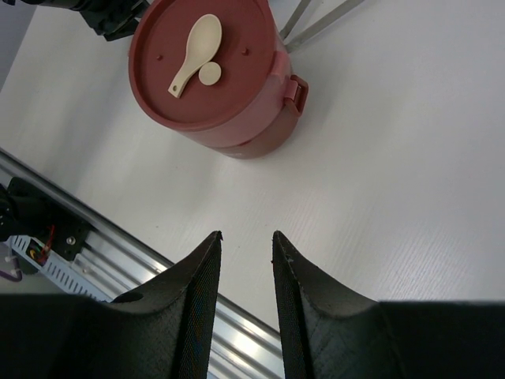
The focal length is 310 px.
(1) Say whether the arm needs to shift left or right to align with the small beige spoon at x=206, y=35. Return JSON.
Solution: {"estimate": "left"}
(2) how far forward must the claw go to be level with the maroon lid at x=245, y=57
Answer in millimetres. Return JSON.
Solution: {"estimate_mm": 180}
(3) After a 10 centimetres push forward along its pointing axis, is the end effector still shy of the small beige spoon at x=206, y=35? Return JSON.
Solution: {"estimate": true}
